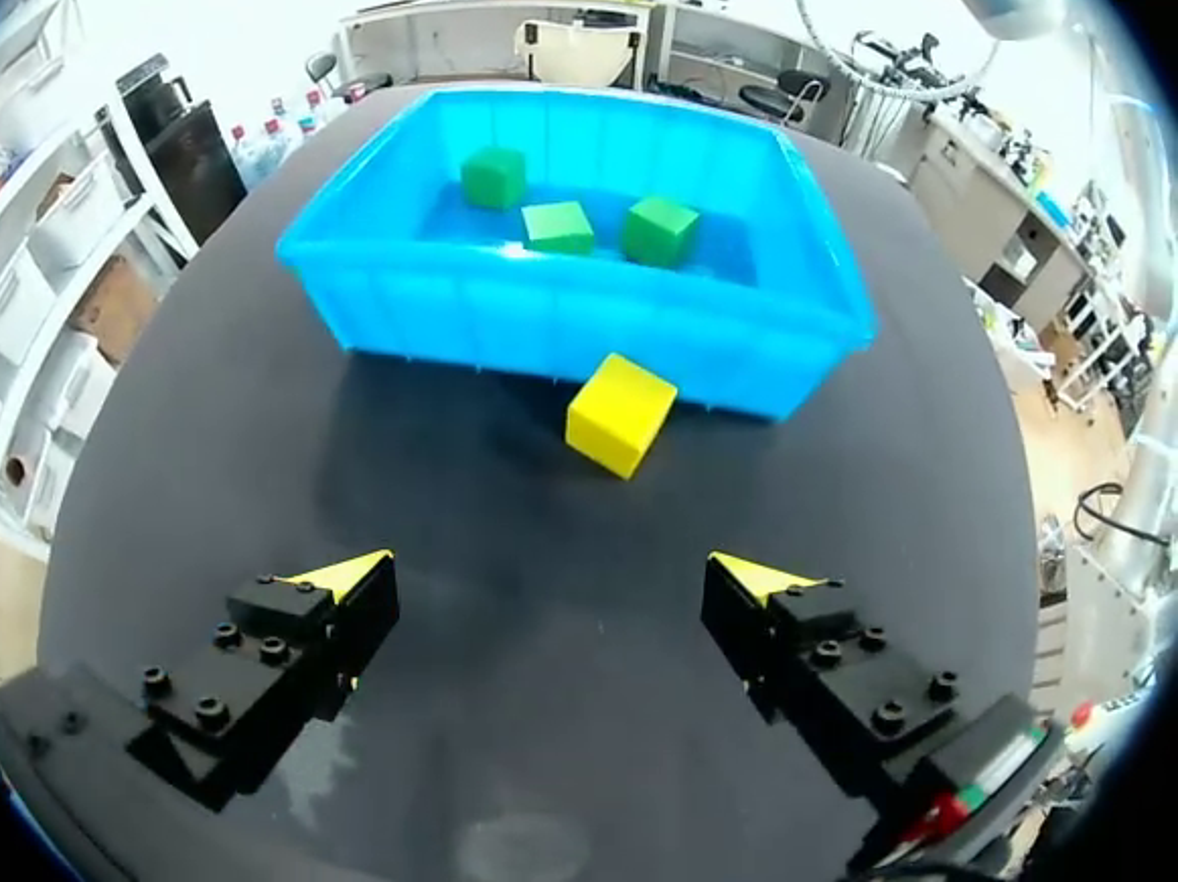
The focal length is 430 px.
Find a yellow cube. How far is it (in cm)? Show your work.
Location: (619, 414)
Opposite edges: (581, 391), (655, 437)
Size in the image = sqrt((655 - 581)^2 + (437 - 391)^2) = 87 px
Real size: about 3.1 cm
Distance = focal length * real size / size in the image = 430 * 3.1 / 87 = 15.3 cm
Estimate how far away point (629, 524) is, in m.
0.16
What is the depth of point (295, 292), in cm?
22.2
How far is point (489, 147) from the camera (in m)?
0.24
